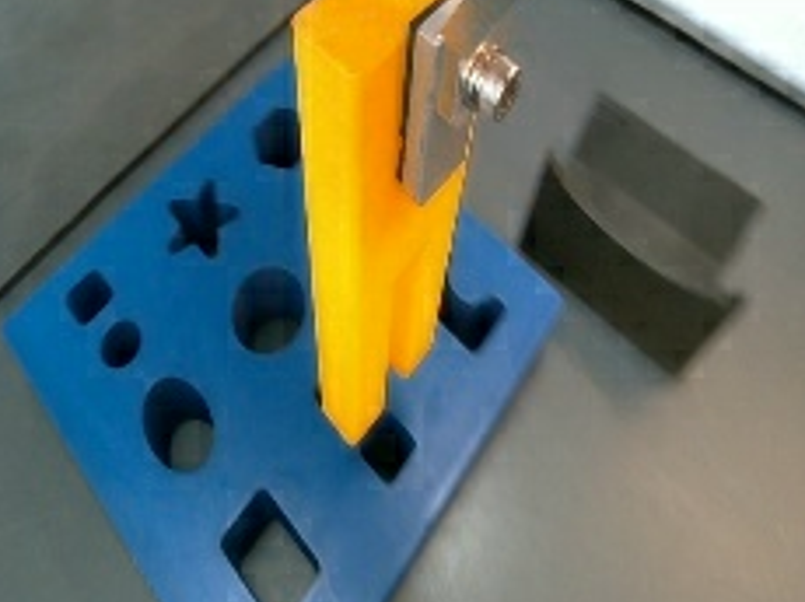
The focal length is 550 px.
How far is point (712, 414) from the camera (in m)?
0.334
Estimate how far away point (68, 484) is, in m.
0.319
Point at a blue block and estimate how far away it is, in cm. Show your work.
Pixel: (159, 323)
Opposite edges: (103, 233), (429, 526)
Apparent size = √((429 - 103)² + (526 - 233)²) = 438 px
Real size ≈ 22.7 cm
Depth = focal length × real size / apparent size = 550 × 22.7 / 438 = 28.5 cm
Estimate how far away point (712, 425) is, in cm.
33.1
